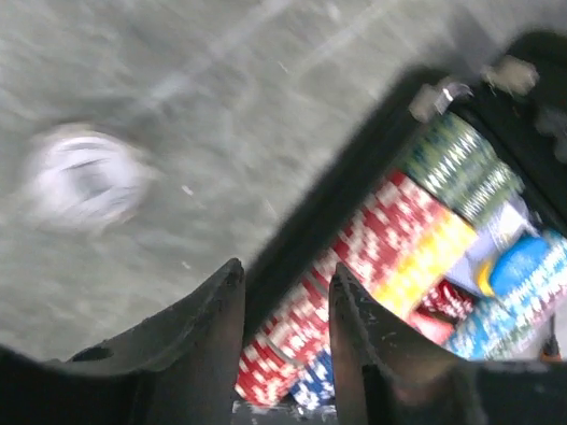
Q1. what is distance of point x=252, y=19 to the camera
A1. Approximately 179 millimetres.

Q2. Now determine: point x=356, y=23 or point x=463, y=231, which is farther from the camera?
A2. Point x=463, y=231 is further away.

Q3. Of the two, point x=273, y=360 and point x=528, y=266, which is closest to the camera?
A3. Pretty sure it's point x=273, y=360.

